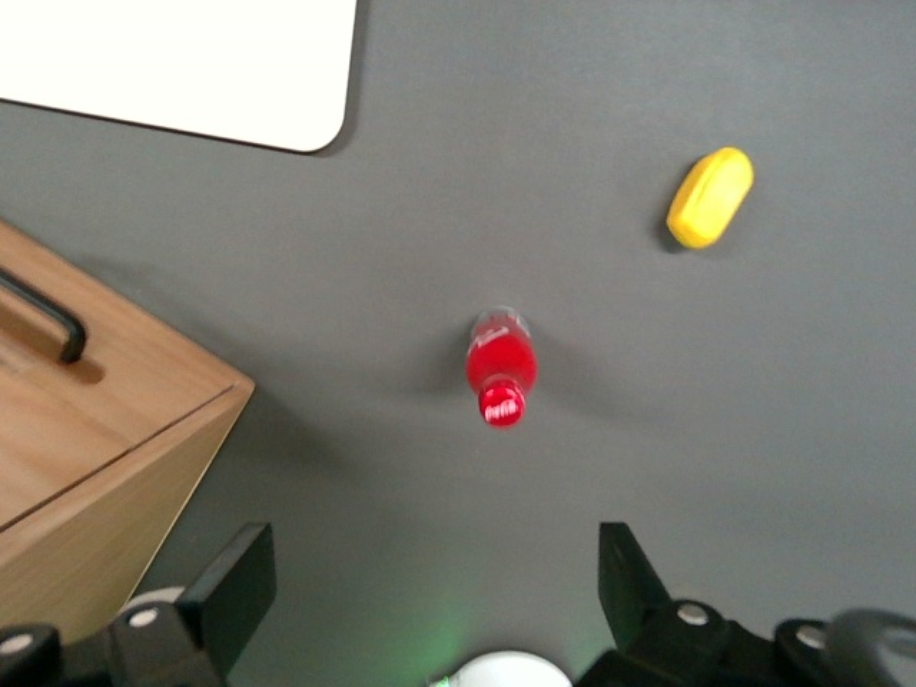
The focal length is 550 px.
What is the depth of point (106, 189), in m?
0.488
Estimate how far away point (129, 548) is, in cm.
45.1
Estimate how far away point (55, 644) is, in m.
0.094
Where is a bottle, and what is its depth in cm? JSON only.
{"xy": [501, 368], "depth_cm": 36.5}
